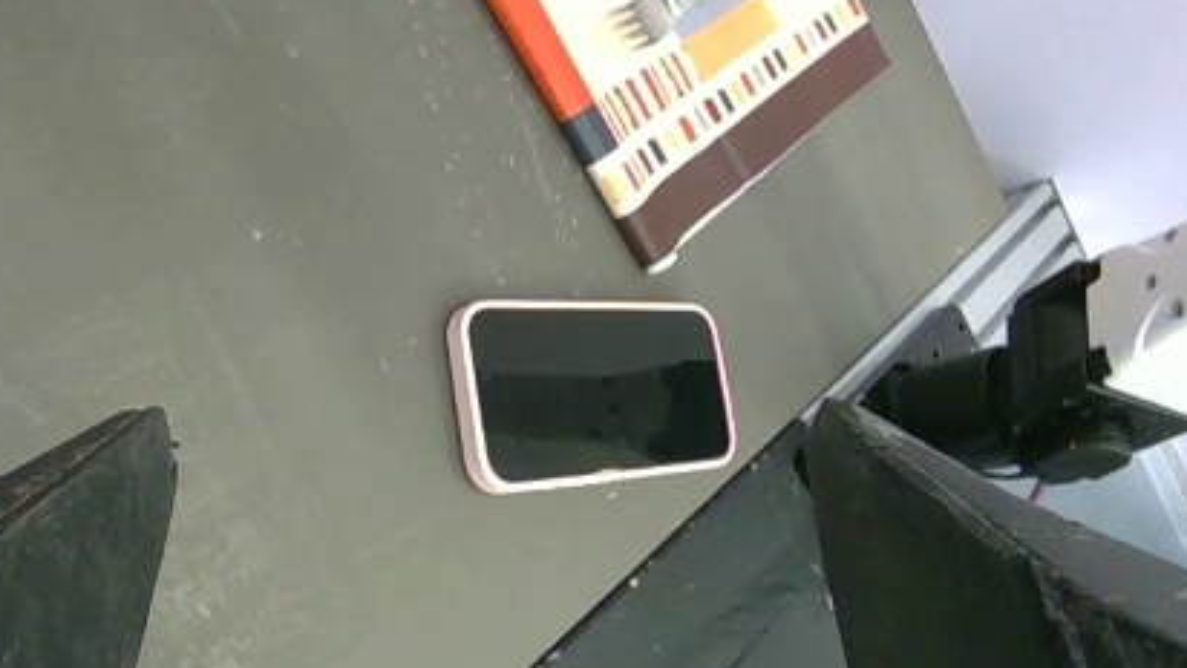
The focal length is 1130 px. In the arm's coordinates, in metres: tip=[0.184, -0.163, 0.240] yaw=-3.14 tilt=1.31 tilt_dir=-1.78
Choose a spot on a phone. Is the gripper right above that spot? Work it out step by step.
Phone: at (574, 390)
Going straight down, the gripper lands at: (7, 588)
Offset right in the picture ≈ 0.212 m
Offset up in the picture ≈ 0.095 m
Picture right, in the arm's axes = (cos(yaw), sin(yaw)) = (cos(-3.14), sin(-3.14)) = (-1.000, -0.002)
Picture up, in the arm's axes = (-sin(yaw), cos(yaw)) = (0.002, -1.000)
Move = offset right × picture right + offset up × picture up = 0.212 × (-1.000, -0.002) + 0.095 × (0.002, -1.000) = (-0.212, -0.095) m
Goal = tip + move = (0.184, -0.163) + (-0.212, -0.095) = (-0.028, -0.258) m
Distance to move = √((-0.212)² + (-0.095)²) = 0.232 m
Lined up (within 0.02 m)? 0.232 ≥ 0.02, so no
